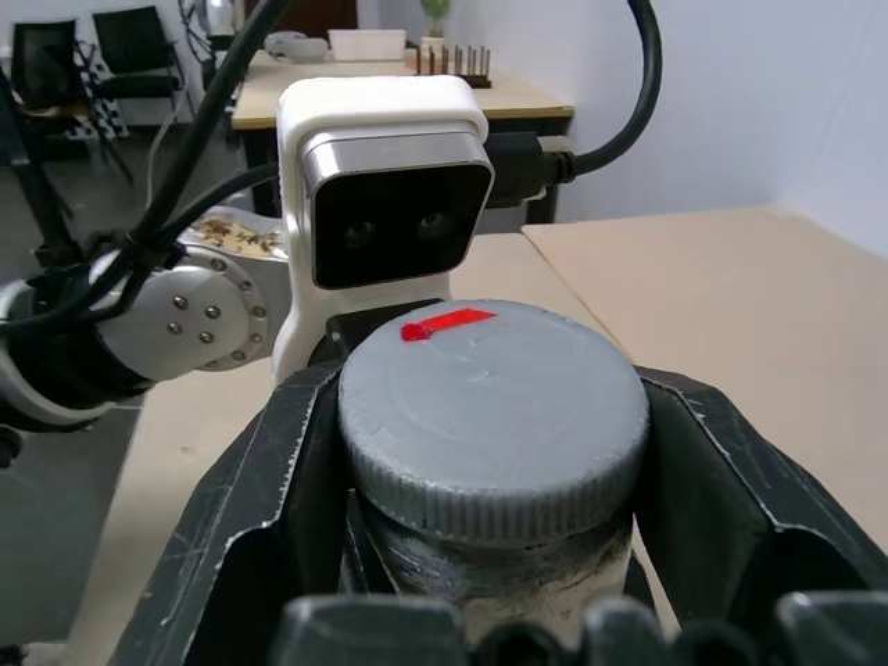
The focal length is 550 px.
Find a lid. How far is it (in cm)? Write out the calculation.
Location: (494, 416)
Edges: (340, 422), (645, 422)
Size in pixels = 645 - 340 = 305 px
Physical size ≈ 4.3 cm
Distance = focal length · physical size / size in pixels = 550 · 4.3 / 305 = 7.8 cm
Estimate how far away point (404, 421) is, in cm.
7.6
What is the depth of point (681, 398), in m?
0.077
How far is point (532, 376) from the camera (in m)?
0.085
